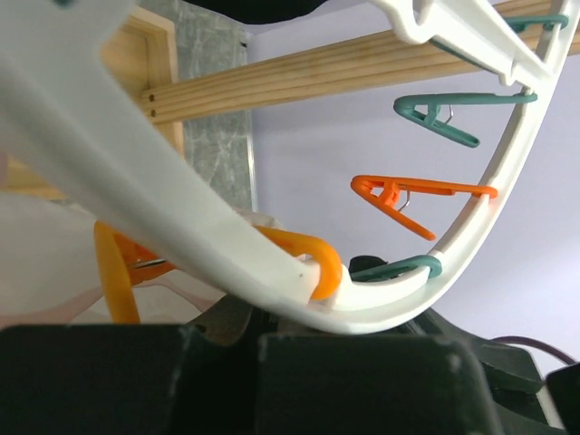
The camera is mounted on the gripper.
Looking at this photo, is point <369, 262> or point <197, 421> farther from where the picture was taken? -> point <369, 262>
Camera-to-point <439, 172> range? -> 63.2 cm
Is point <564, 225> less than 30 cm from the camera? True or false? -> false
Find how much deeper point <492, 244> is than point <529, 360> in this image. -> 42.7 cm
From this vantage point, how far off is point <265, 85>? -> 39.9 cm
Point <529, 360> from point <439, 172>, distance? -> 49.8 cm
